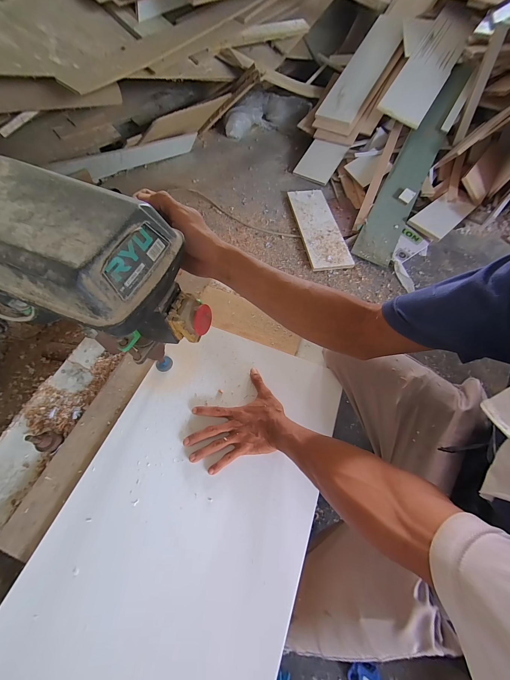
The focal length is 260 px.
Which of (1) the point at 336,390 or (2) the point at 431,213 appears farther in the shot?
(2) the point at 431,213

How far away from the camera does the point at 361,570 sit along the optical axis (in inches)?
17.12

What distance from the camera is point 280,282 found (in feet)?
1.201

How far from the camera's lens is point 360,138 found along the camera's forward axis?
48.84 inches

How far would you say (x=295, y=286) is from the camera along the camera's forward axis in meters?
0.366

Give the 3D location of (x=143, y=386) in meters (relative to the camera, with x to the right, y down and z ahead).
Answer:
(-0.227, 0.094, 0.522)

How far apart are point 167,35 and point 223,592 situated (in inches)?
70.75

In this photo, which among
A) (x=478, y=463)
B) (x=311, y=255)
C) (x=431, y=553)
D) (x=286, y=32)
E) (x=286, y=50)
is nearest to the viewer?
(x=431, y=553)

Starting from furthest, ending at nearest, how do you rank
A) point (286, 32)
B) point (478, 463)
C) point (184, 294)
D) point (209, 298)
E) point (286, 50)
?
point (286, 50) → point (286, 32) → point (209, 298) → point (478, 463) → point (184, 294)

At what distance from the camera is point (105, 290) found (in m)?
0.238

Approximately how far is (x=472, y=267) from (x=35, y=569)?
1.530 m

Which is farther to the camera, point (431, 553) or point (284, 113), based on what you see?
point (284, 113)

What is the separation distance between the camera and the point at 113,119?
1.162 m

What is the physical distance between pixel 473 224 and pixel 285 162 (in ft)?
3.036

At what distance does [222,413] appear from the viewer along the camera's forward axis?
498 mm

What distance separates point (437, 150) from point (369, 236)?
1.916 feet

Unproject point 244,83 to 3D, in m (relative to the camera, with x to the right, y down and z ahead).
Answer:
(-0.042, -1.033, 1.036)

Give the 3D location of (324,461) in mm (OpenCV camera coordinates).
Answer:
(87, 152, 323)

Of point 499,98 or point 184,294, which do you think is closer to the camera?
point 184,294

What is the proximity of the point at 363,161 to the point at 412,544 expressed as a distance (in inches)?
57.99

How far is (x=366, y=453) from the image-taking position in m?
0.318

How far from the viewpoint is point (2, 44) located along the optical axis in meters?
0.688

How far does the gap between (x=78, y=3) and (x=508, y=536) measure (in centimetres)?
155.3
